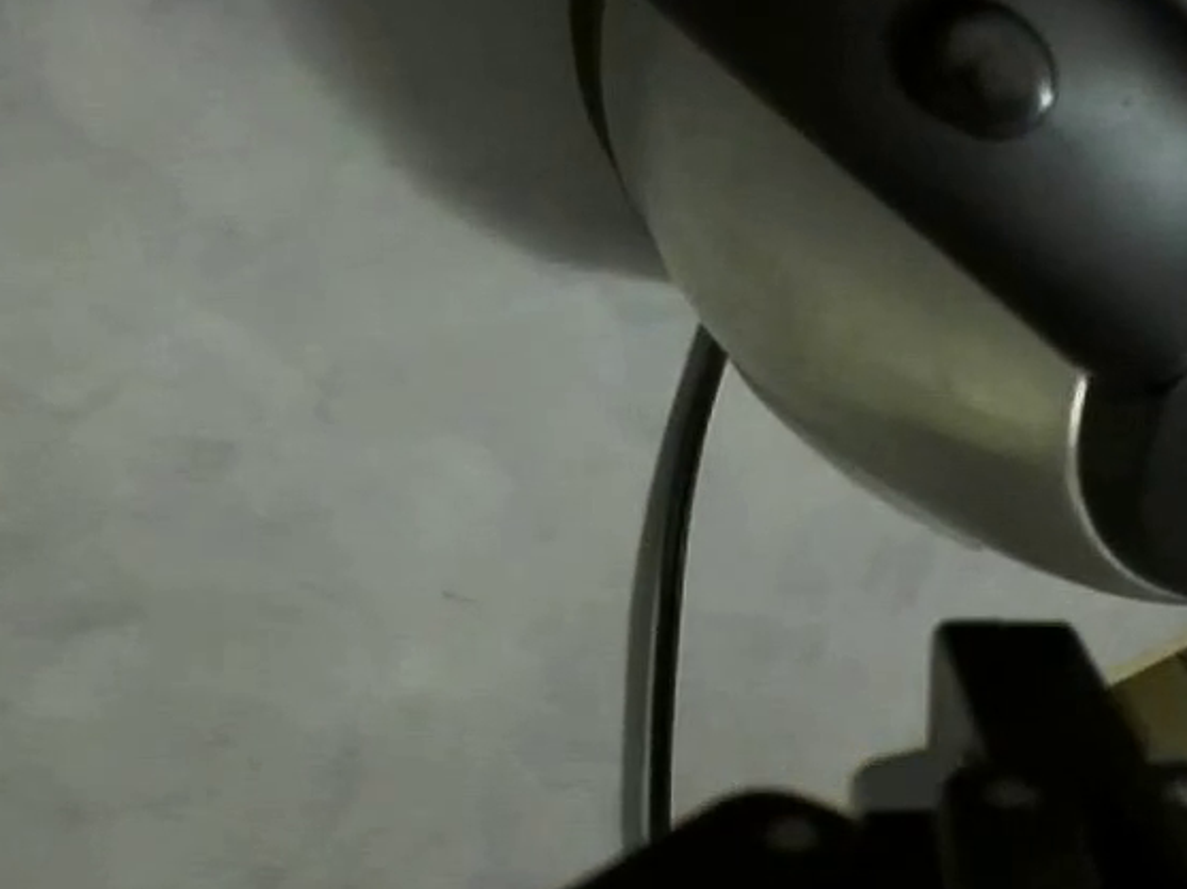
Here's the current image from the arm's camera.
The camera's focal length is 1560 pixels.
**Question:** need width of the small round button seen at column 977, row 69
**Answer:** 1.9 cm

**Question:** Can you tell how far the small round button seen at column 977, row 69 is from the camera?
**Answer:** 17.6 cm

